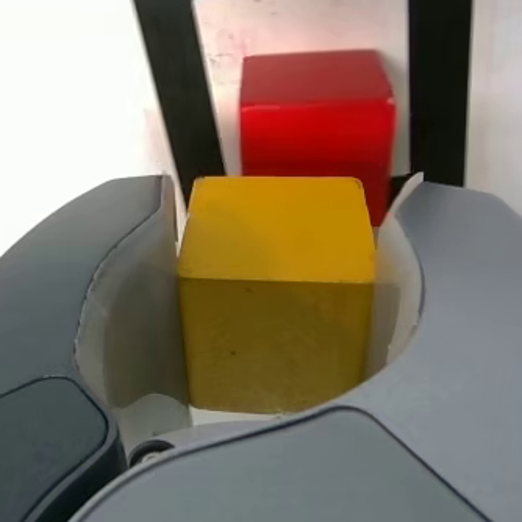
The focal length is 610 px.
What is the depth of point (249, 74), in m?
0.18
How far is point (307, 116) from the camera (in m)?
0.16
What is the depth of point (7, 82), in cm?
20.7
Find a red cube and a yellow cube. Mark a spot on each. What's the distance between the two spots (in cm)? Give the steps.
Red cube: pixel (318, 133), depth ≈ 16.0 cm
Yellow cube: pixel (277, 294), depth ≈ 11.7 cm
Difference in the image plane ≈ 4.2 cm
Depth difference = 16.0 - 11.7 = 4.3 cm
Distance = sqrt(difference in the image plane^2 + depth difference^2) = sqrt(4.2^2 + 4.3^2) = 6.0 cm
